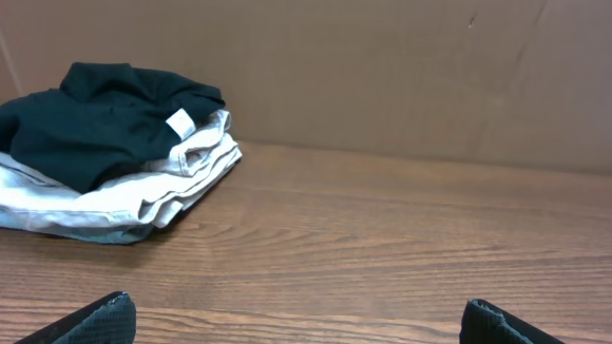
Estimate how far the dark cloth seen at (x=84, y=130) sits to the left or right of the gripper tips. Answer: Roughly 21.4 cm left for the dark cloth seen at (x=84, y=130).
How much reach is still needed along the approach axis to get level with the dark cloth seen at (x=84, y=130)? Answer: That'd be 25.7 cm.
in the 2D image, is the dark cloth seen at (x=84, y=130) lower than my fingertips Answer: No.
